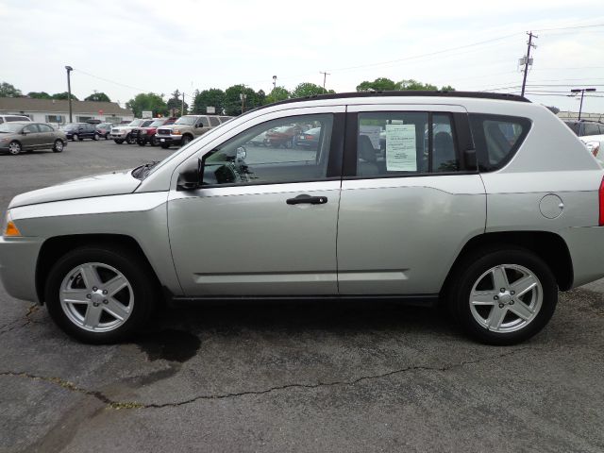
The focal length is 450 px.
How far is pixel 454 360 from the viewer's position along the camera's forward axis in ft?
10.6

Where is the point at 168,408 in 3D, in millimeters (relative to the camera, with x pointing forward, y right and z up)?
(2672, -791, -1076)

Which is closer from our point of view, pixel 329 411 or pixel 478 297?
pixel 329 411

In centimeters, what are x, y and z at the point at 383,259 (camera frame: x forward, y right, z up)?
(328, 59, -24)

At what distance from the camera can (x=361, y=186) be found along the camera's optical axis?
321 cm

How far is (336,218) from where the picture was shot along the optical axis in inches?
125

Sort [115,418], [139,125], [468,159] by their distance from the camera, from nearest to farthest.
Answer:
[115,418], [468,159], [139,125]

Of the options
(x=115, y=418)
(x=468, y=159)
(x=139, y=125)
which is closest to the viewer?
(x=115, y=418)

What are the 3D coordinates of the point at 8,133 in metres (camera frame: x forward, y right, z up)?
(20.45, -13.28, 4.21)

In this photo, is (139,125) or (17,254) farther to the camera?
(139,125)

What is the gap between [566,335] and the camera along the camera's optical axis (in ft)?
12.0

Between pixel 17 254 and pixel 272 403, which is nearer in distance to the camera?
pixel 272 403

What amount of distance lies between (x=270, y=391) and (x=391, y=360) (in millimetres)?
924

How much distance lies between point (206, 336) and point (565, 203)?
2.85 meters

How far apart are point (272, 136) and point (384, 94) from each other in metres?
0.91

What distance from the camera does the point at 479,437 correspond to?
2.44 metres

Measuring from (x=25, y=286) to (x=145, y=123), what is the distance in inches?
1239

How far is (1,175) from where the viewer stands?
1341 cm

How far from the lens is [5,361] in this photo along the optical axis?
3.17 metres

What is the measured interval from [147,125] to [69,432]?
105ft

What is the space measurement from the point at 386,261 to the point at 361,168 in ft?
2.31

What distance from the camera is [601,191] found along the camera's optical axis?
126 inches

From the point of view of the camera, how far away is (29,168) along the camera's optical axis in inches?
608
